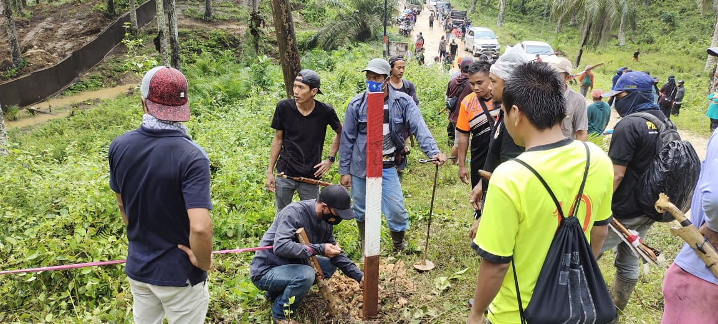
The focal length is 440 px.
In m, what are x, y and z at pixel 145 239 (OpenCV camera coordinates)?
(-1.18, 0.43, 2.45)

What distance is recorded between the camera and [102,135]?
10836 millimetres

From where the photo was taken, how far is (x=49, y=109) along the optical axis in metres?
16.5

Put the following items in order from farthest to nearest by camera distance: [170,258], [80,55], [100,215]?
[80,55] > [100,215] > [170,258]

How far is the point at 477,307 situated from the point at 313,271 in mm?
1763

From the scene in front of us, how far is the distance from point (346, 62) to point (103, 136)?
8.17 m

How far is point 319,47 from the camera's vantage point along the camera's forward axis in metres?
22.3

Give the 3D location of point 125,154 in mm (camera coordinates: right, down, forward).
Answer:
(-1237, -40, 2357)

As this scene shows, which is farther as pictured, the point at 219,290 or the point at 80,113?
the point at 80,113

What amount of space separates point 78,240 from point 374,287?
108 inches

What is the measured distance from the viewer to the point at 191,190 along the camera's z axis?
7.47ft

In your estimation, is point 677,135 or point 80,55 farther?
point 80,55

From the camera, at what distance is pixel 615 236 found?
3.32 m

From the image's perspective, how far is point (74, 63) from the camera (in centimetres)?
1983

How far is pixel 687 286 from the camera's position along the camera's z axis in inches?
92.8

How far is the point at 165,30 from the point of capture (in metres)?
12.6

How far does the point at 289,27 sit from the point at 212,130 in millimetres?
2555

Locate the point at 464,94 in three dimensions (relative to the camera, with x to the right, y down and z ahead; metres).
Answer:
(1.58, -1.00, 6.63)

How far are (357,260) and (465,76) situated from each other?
4170 millimetres

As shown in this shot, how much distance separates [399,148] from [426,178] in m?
2.74

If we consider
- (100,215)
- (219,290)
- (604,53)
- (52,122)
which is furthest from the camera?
(604,53)

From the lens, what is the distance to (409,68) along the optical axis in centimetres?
1520

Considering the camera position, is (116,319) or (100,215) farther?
(100,215)
